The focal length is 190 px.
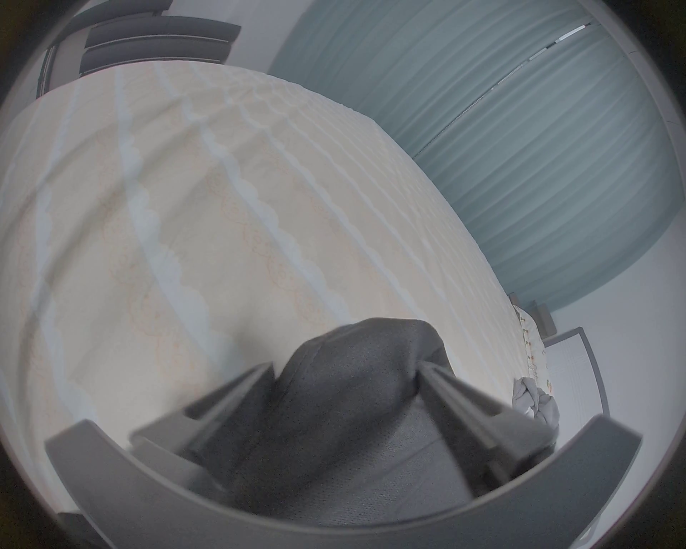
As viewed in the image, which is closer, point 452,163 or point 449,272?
point 449,272

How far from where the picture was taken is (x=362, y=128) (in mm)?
515

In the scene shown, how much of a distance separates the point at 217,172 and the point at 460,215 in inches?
55.68

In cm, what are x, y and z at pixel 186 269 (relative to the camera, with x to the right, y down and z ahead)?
(-8.2, -0.2, 8.0)

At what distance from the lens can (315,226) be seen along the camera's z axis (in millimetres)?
154

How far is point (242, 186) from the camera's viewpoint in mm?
125

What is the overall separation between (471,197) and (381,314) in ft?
4.371

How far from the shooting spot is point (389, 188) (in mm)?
321

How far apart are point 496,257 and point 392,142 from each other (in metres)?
1.112

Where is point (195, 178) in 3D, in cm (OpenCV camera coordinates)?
(-10.4, -6.7, 10.1)

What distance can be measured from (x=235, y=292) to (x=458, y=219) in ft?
3.246

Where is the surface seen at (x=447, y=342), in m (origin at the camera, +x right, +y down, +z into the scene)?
(0.128, 0.082, 0.198)

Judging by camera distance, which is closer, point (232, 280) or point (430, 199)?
point (232, 280)

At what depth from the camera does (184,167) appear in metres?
0.098

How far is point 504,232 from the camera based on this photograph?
102.2 centimetres

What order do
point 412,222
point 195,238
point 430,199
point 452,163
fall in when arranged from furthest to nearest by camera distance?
point 452,163
point 430,199
point 412,222
point 195,238

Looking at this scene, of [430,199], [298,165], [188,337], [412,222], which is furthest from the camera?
[430,199]

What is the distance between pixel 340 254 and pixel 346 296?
3.7 cm

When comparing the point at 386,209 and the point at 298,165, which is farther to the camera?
the point at 386,209

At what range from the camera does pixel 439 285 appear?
253mm

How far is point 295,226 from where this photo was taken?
5.49 inches

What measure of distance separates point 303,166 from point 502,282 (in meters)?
1.670

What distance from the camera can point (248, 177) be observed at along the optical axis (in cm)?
13.2
